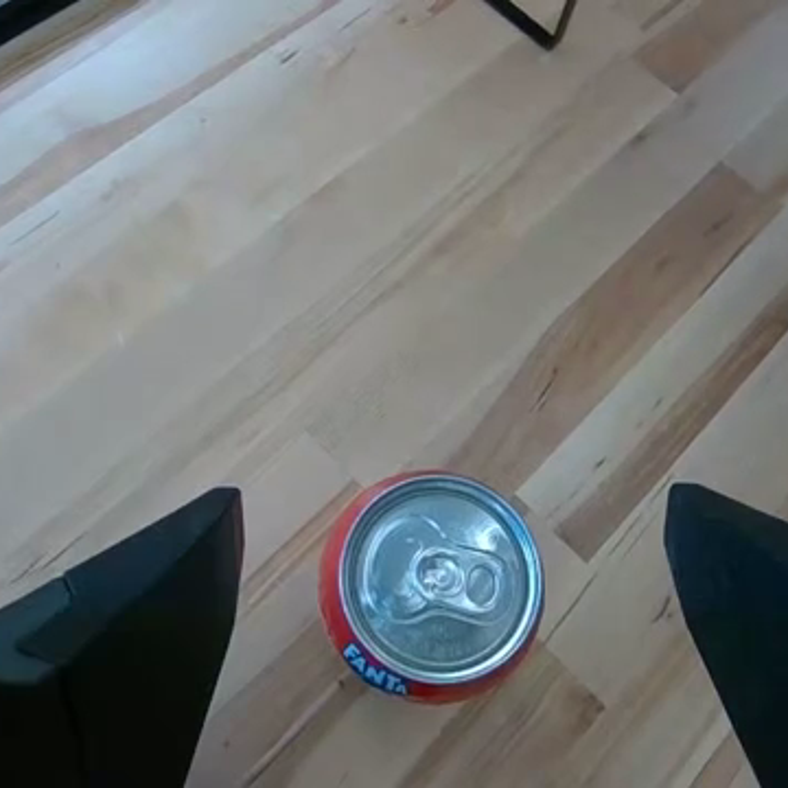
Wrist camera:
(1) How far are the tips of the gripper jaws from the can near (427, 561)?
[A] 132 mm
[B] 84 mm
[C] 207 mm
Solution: [B]
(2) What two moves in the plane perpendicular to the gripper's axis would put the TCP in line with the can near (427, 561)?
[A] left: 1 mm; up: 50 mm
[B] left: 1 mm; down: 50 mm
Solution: [B]
